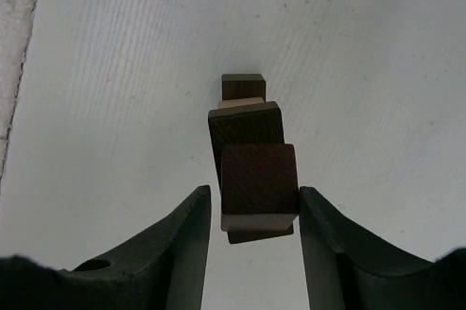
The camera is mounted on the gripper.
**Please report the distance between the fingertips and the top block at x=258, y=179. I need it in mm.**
~8 mm

